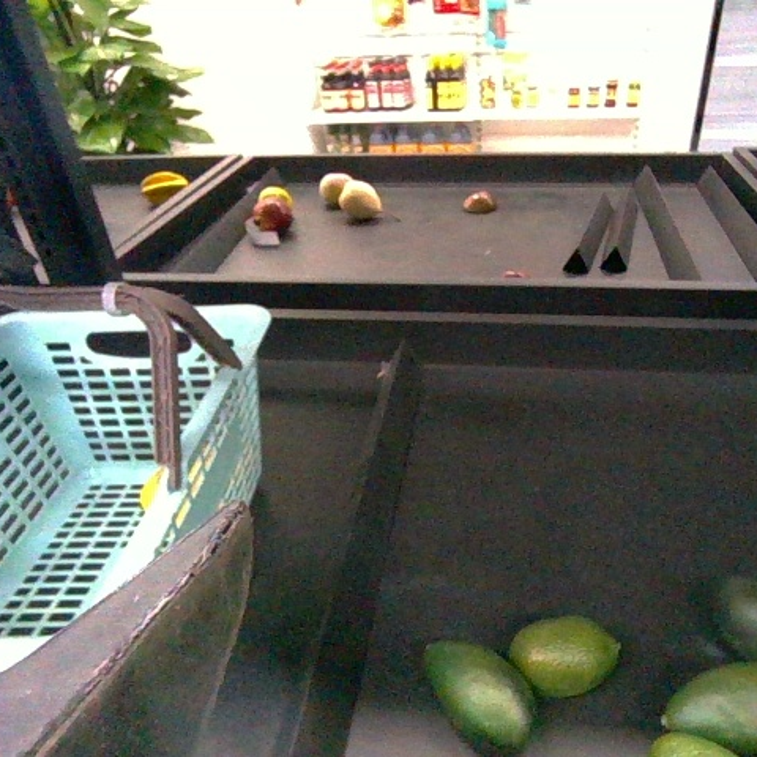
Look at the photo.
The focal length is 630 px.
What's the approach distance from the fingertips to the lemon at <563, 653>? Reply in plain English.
Only counting the approach direction, the lemon at <563, 653> is forward of the fingertip plane by 232 millimetres.
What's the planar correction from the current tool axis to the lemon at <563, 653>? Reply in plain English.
To point right at the lemon at <563, 653>, I need to shift 71 millimetres to the right and 342 millimetres down.
